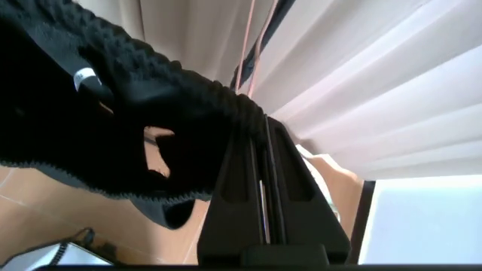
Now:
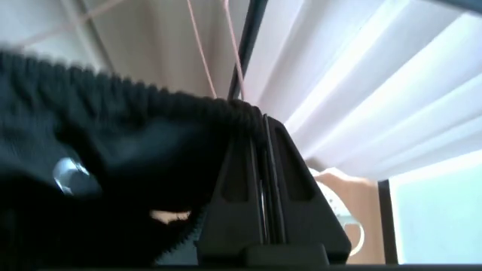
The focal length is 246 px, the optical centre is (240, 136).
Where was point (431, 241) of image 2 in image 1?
[398, 244]
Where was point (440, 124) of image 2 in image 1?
[451, 136]
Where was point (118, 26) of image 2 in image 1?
out of view
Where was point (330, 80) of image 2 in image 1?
[360, 59]
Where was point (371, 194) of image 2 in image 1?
[355, 190]
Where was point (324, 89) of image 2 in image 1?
[351, 67]
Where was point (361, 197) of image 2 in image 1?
[345, 190]
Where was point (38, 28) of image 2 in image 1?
out of view
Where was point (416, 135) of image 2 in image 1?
[422, 141]
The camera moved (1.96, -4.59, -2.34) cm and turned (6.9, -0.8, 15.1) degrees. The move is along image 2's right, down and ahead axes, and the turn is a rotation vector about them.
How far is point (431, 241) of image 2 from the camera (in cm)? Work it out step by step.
Same point in image 1: (398, 244)
Lens distortion: small
Without the rotation = (398, 244) rotated by (-6.9, 0.8, -15.1) degrees = (440, 233)
Disparity in x = 440 - 431 = 9 px, too small to triangulate
Depth ≈ 107.9 cm
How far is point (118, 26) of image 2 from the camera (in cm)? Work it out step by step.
Same point in image 1: out of view, so can't triangulate
Depth ≈ 62.8 cm
